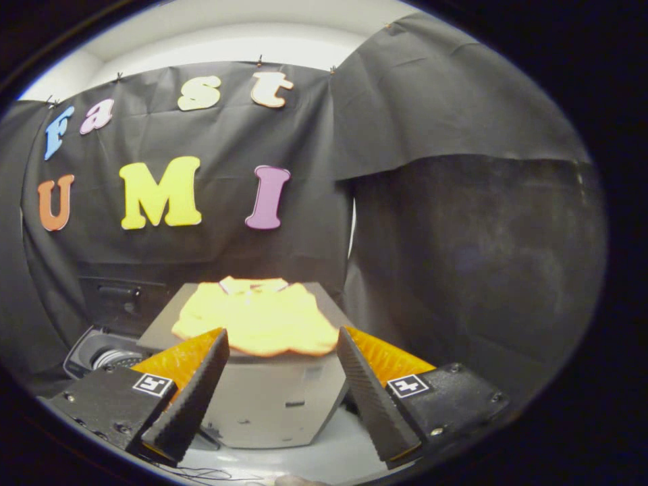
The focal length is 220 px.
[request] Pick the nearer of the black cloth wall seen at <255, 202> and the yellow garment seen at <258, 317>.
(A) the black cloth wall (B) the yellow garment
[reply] (B)
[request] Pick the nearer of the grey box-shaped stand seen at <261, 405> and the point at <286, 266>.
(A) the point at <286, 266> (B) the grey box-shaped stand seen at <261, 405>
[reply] (B)
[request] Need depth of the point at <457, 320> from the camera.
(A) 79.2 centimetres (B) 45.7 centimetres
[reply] (B)
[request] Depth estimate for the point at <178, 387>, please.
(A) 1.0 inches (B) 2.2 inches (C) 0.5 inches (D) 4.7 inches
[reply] (B)
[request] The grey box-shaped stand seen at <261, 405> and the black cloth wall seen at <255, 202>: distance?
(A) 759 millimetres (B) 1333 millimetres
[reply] (A)
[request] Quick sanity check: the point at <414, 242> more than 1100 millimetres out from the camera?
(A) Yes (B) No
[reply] (B)
